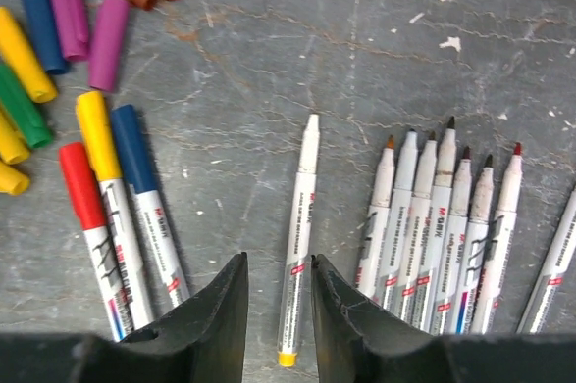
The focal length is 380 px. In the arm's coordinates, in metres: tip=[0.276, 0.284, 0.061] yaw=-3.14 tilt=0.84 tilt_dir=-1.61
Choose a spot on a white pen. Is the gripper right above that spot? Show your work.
White pen: pixel (555, 265)
Going straight down, the gripper lands at: (276, 250)
Error right in the picture ≈ 0.146 m
Error up in the picture ≈ -0.008 m
Picture right, in the arm's axes = (cos(yaw), sin(yaw)) = (cos(-3.14), sin(-3.14)) = (-1.000, -0.002)
Picture up, in the arm's axes = (-sin(yaw), cos(yaw)) = (0.002, -1.000)
Move = error right * picture right + error up * picture up = 0.146 * (-1.000, -0.002) + (-0.008) * (0.002, -1.000) = (-0.146, 0.008) m
New position = tip + move = (0.276, 0.284) + (-0.146, 0.008) = (0.130, 0.292) m
Length of the move = sqrt((-0.146)^2 + 0.008^2) = 0.146 m
Lined up (within 0.02 m)? 0.146 >= 0.02, so no
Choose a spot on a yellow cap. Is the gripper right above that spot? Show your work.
Yellow cap: pixel (6, 35)
Going straight down, the gripper lands at: (276, 250)
Error right in the picture ≈ -0.123 m
Error up in the picture ≈ 0.100 m
Picture right, in the arm's axes = (cos(yaw), sin(yaw)) = (cos(-3.14), sin(-3.14)) = (-1.000, -0.002)
Picture up, in the arm's axes = (-sin(yaw), cos(yaw)) = (0.002, -1.000)
Move = error right * picture right + error up * picture up = -0.123 * (-1.000, -0.002) + 0.100 * (0.002, -1.000) = (0.123, -0.100) m
New position = tip + move = (0.276, 0.284) + (0.123, -0.100) = (0.399, 0.184) m
Length of the move = sqrt(0.123^2 + (-0.100)^2) = 0.159 m
Lined up (within 0.02 m)? 0.159 >= 0.02, so no
